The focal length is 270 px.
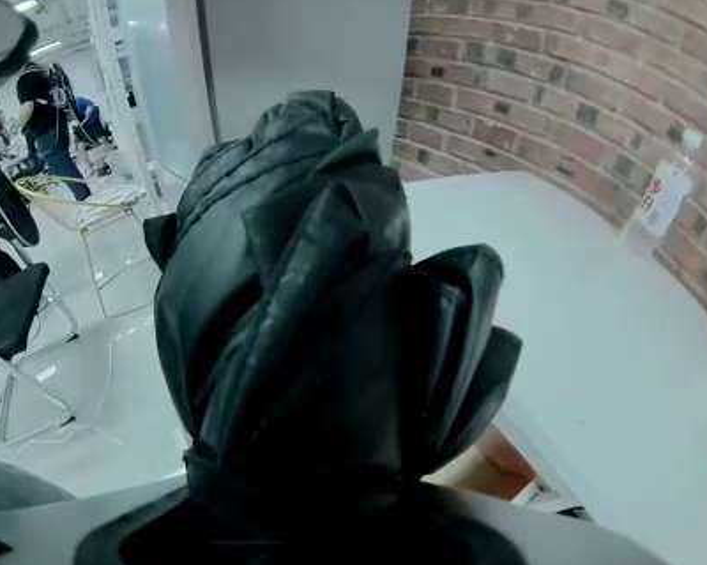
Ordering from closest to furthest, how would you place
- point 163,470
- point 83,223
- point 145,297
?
point 163,470 → point 83,223 → point 145,297

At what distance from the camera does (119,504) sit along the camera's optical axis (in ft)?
0.133

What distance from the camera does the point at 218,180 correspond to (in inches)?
3.24

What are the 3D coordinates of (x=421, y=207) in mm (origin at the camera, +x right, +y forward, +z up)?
(72, 287, 79)

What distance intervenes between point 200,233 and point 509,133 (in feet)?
2.346

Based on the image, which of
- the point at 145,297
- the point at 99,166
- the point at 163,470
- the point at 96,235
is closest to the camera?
the point at 163,470

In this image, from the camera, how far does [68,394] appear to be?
23.69 inches

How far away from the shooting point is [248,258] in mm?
68

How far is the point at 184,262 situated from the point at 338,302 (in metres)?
0.050

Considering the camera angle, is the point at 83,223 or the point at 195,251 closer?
the point at 195,251

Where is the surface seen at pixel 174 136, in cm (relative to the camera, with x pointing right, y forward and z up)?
(-33.6, 44.1, 30.9)

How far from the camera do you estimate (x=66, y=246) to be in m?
1.309

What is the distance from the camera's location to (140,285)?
1115 mm

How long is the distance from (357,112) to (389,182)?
2.039 ft

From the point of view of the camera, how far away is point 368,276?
0.238ft

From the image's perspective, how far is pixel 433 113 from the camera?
2.224 ft

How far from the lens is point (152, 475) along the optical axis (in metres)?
0.510

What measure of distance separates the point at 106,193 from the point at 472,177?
132.2 centimetres

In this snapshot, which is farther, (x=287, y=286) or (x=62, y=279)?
(x=62, y=279)

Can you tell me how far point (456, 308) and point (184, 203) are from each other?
0.320 feet

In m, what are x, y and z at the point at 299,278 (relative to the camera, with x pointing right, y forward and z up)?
(-0.013, 0.063, 0.001)

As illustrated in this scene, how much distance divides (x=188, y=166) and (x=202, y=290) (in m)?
0.515

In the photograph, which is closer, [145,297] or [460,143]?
[460,143]
